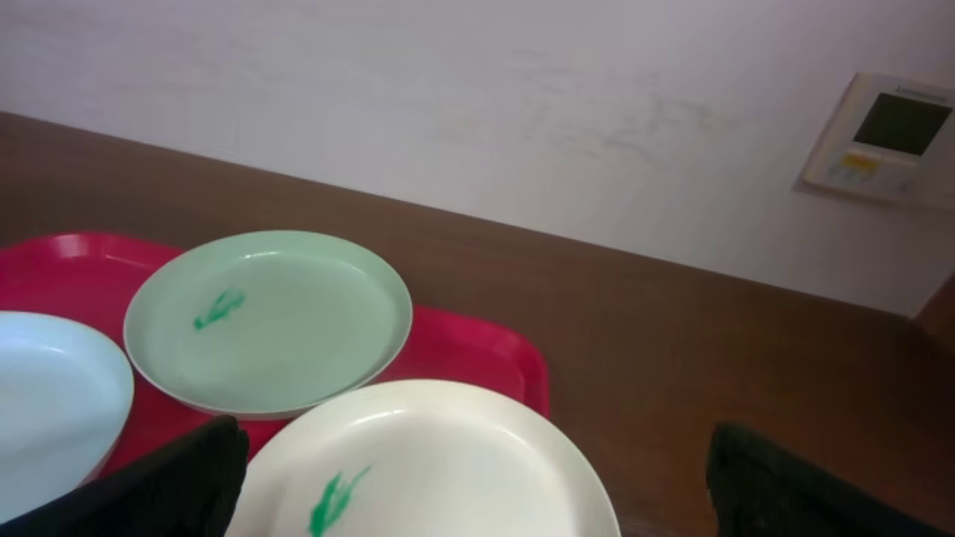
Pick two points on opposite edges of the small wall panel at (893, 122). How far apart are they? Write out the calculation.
Actual size: about 13.4 cm
Edge pixels: (876, 199), (903, 78)
Apparent size = sqrt((903 - 876)^2 + (199 - 78)^2) = 124 px
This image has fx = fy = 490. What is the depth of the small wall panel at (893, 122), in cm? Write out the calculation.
Distance from the camera = focal length * actual size / apparent size = 490 * 13.4 / 124 = 53.0 cm
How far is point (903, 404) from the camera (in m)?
0.457
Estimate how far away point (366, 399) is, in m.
0.291
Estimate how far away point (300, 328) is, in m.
0.363
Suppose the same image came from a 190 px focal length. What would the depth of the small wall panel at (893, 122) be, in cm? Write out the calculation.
Distance from the camera = focal length * actual size / apparent size = 190 * 13.4 / 124 = 20.5 cm
